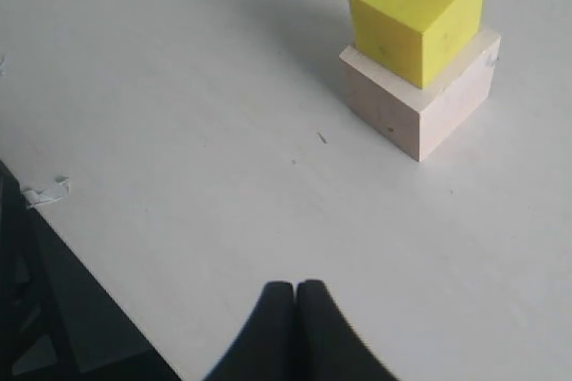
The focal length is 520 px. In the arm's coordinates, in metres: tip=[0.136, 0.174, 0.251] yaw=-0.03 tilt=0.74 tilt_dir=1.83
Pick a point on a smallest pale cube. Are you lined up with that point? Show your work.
Smallest pale cube: pixel (413, 116)
Where the gripper would land if it went straight down: (379, 354)
Gap right in the image ≈ 0.034 m
Gap up in the image ≈ 0.155 m
Image right, in the arm's axes = (cos(yaw), sin(yaw)) = (cos(-0.03), sin(-0.03)) = (1.000, -0.030)
Image up, in the arm's axes = (-sin(yaw), cos(yaw)) = (0.030, 1.000)
Move = gap right × image right + gap up × image up = 0.034 × (1.000, -0.030) + 0.155 × (0.030, 1.000) = (0.039, 0.154) m
Goal = tip + move = (0.136, 0.174) + (0.039, 0.154) = (0.175, 0.328) m
Distance to move = √(0.039² + 0.154²) = 0.159 m
Lined up (within 0.02 m)? 0.159 ≥ 0.02, so no
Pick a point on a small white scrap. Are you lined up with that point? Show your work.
Small white scrap: pixel (37, 198)
Where the gripper would land if it went straight down: (379, 354)
Gap right in the image ≈ -0.309 m
Gap up in the image ≈ 0.135 m
Image right, in the arm's axes = (cos(yaw), sin(yaw)) = (cos(-0.03), sin(-0.03)) = (1.000, -0.030)
Image up, in the arm's axes = (-sin(yaw), cos(yaw)) = (0.030, 1.000)
Move = gap right × image right + gap up × image up = -0.309 × (1.000, -0.030) + 0.135 × (0.030, 1.000) = (-0.305, 0.144) m
Goal = tip + move = (0.136, 0.174) + (-0.305, 0.144) = (-0.169, 0.318) m
Distance to move = √((-0.305)² + 0.144²) = 0.337 m
Lined up (within 0.02 m)? 0.337 ≥ 0.02, so no
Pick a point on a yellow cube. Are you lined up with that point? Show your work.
Yellow cube: pixel (415, 4)
Where the gripper would land if it went straight down: (379, 354)
Gap right in the image ≈ 0.038 m
Gap up in the image ≈ 0.194 m
Image right, in the arm's axes = (cos(yaw), sin(yaw)) = (cos(-0.03), sin(-0.03)) = (1.000, -0.030)
Image up, in the arm's axes = (-sin(yaw), cos(yaw)) = (0.030, 1.000)
Move = gap right × image right + gap up × image up = 0.038 × (1.000, -0.030) + 0.194 × (0.030, 1.000) = (0.044, 0.193) m
Goal = tip + move = (0.136, 0.174) + (0.044, 0.193) = (0.180, 0.367) m
Distance to move = √(0.044² + 0.193²) = 0.198 m
Lined up (within 0.02 m)? 0.198 ≥ 0.02, so no
